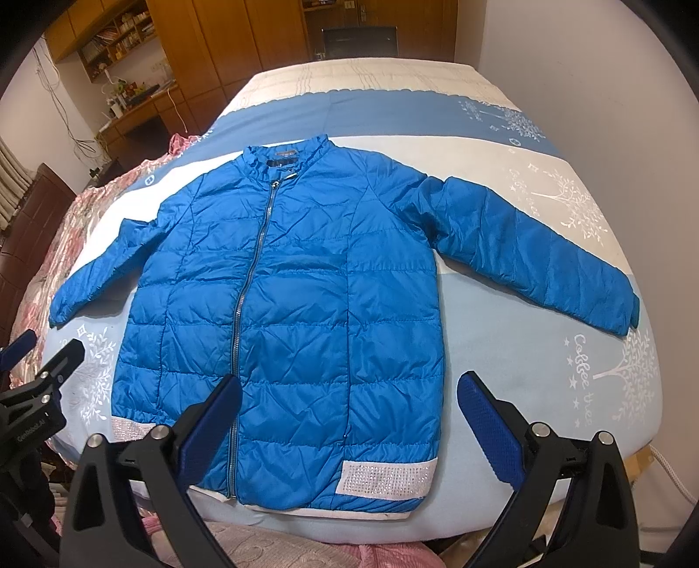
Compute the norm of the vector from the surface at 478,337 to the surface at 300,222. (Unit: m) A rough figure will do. 0.28
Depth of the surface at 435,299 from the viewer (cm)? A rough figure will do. 29
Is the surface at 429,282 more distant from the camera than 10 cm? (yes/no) yes
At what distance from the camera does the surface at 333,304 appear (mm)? 289
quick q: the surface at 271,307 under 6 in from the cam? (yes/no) no
